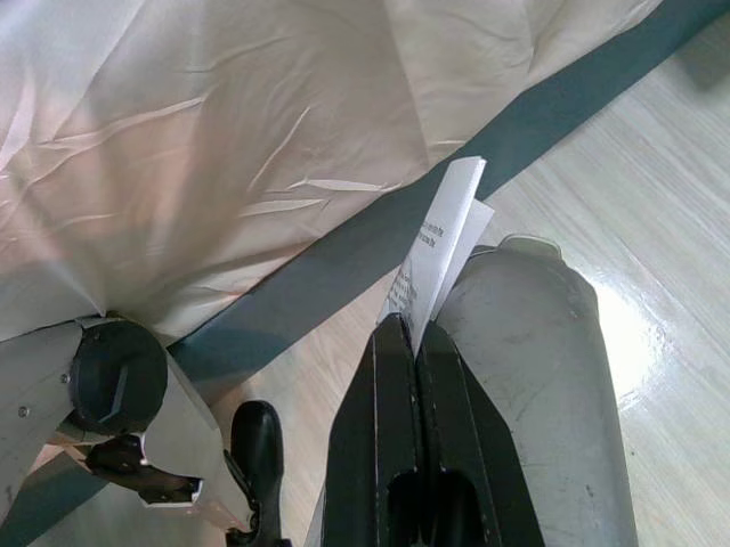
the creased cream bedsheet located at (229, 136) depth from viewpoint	26.6 centimetres
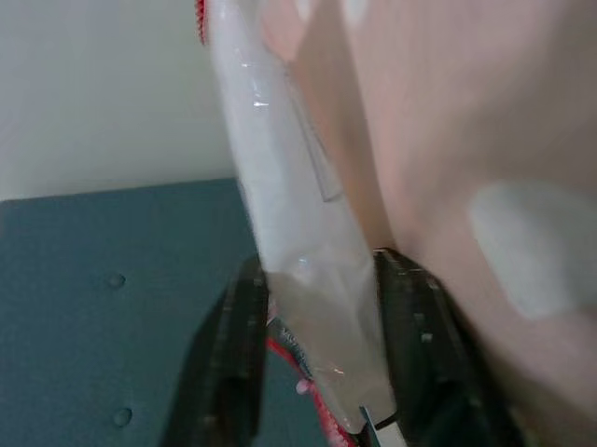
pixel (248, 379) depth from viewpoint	6.9 centimetres
